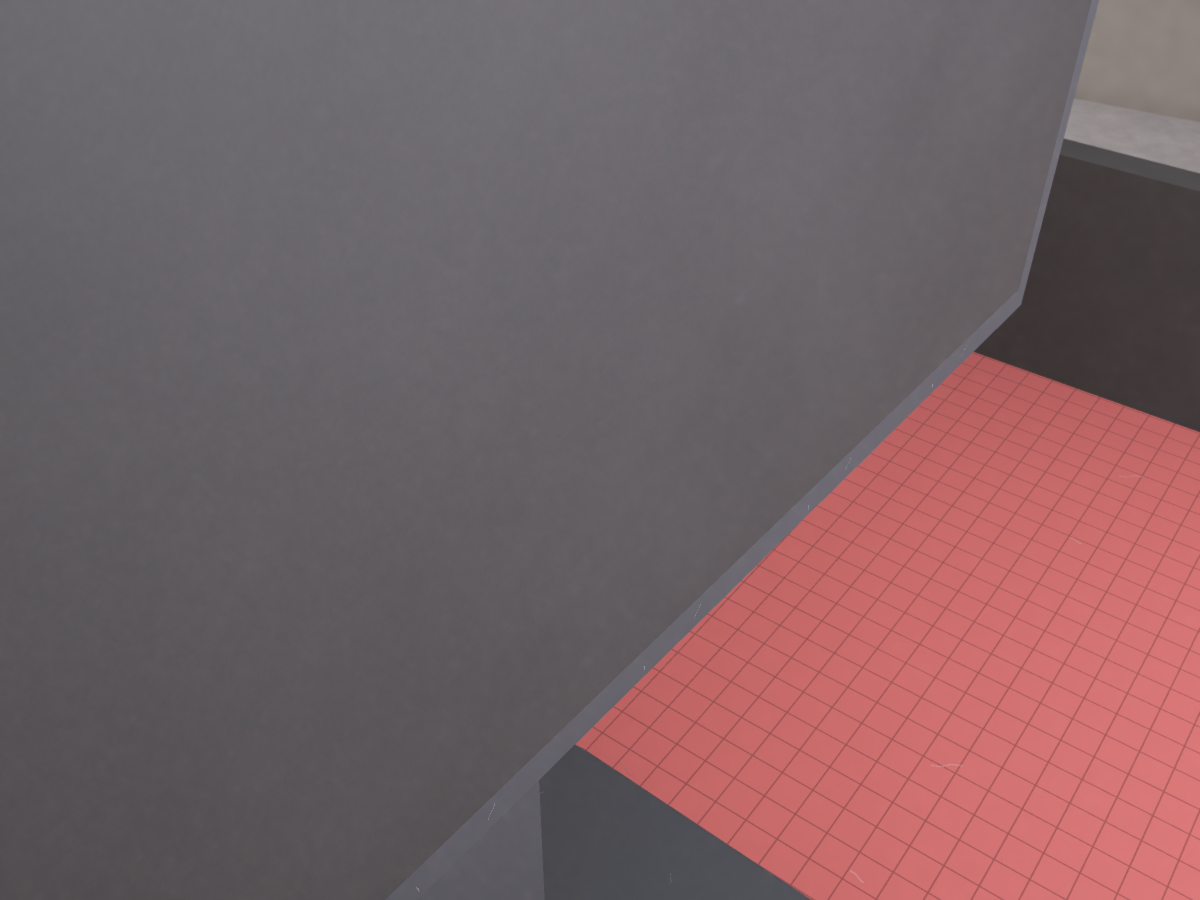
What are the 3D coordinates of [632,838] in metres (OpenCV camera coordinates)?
(0.011, 0.135, 0.418)

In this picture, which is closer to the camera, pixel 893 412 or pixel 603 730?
pixel 893 412

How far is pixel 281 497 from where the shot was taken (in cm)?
17.3

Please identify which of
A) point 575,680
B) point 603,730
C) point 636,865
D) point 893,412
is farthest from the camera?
point 603,730

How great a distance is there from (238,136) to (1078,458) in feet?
1.775

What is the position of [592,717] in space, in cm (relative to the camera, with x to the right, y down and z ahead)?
(-0.2, 6.5, 29.0)

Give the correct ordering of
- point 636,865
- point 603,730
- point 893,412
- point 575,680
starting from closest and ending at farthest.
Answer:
point 575,680, point 893,412, point 636,865, point 603,730

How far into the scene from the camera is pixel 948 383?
65.3 centimetres

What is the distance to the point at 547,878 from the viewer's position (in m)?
0.405

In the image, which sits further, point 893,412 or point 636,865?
point 636,865

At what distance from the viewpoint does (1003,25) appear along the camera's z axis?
0.322 meters

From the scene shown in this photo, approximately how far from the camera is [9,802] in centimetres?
15.5

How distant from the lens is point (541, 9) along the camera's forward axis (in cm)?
17.6

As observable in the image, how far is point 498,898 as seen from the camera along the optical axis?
31.2 cm

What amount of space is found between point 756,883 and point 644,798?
5.0 centimetres

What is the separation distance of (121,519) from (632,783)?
31.4 centimetres

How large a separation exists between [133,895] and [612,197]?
0.136 meters

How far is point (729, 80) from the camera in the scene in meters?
0.224

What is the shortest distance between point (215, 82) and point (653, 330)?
0.116 meters

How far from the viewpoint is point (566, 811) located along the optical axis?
1.399 feet

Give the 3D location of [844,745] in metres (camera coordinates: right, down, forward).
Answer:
(0.094, 0.114, 0.462)

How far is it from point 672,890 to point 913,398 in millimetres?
182

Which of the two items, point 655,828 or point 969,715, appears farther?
point 969,715
